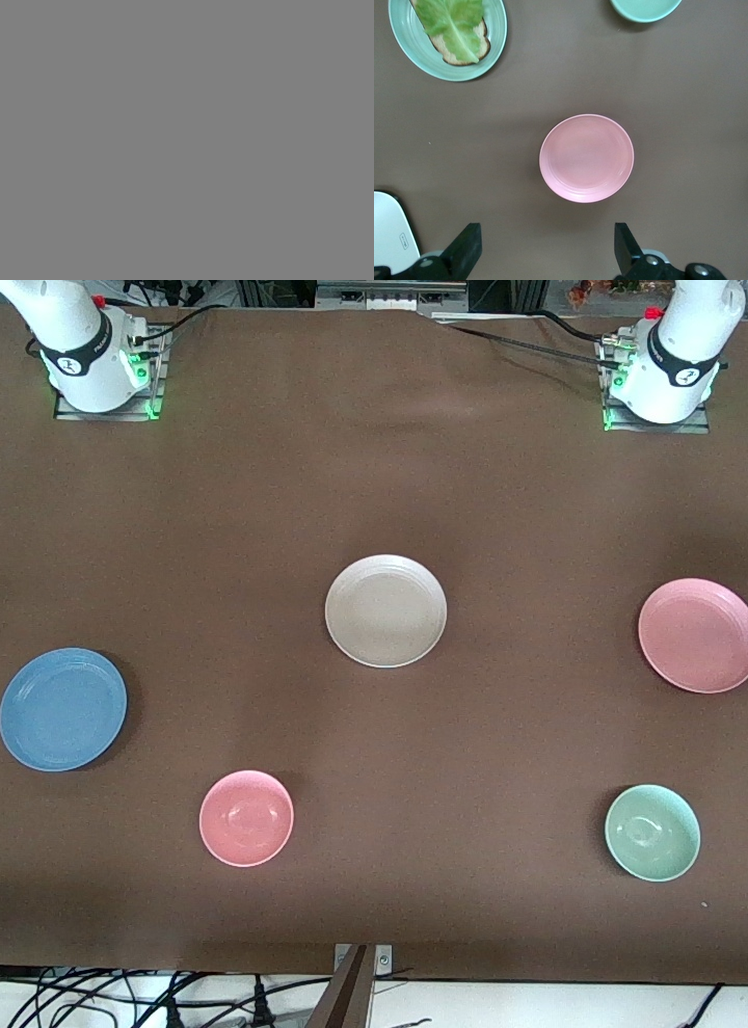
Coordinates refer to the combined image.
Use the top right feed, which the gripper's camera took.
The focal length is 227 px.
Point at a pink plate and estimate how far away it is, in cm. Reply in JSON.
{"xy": [586, 158], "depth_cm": 49.6}
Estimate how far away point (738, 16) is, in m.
0.42
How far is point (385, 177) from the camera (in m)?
0.50
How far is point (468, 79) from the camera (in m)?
0.43
